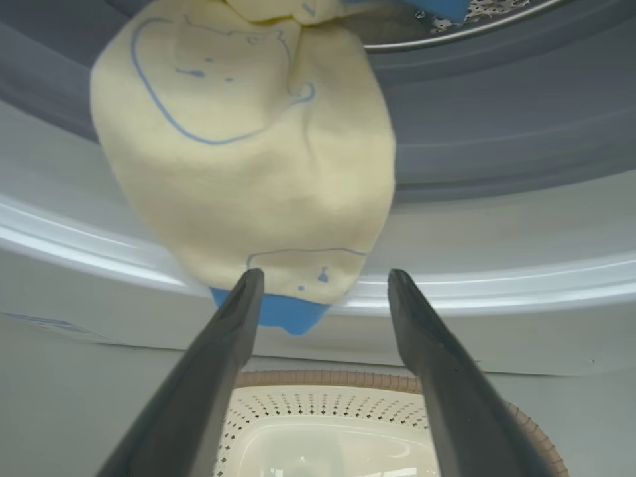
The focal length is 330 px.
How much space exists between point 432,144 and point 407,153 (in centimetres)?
1.1

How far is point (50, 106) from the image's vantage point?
0.128 metres

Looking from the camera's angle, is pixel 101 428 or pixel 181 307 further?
pixel 101 428

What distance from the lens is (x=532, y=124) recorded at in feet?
0.369

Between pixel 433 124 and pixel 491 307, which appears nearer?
pixel 433 124

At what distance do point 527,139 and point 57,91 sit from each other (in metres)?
0.186

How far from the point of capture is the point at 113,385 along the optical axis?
1.400ft

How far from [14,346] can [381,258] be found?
0.542 metres

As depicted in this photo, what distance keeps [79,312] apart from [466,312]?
0.321 meters

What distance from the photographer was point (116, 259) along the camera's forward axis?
0.209m

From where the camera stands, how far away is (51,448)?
0.395m

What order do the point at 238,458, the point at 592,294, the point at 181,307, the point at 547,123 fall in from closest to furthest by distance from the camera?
the point at 547,123, the point at 592,294, the point at 181,307, the point at 238,458

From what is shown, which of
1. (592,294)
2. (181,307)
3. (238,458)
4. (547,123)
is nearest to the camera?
(547,123)

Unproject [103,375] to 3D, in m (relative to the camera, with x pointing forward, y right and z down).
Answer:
(0.432, -0.283, 0.181)

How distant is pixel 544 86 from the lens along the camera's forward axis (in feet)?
0.370

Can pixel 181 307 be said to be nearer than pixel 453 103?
No

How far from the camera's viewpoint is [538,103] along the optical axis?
0.113 metres

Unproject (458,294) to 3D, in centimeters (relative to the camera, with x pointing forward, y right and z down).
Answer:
(20.1, 8.7, 3.5)

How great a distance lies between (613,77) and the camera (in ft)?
0.315

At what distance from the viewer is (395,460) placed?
1.188ft

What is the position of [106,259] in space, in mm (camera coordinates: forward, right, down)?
(207, -134, 13)

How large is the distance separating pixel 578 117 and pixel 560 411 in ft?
1.419

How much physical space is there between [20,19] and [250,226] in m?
0.129
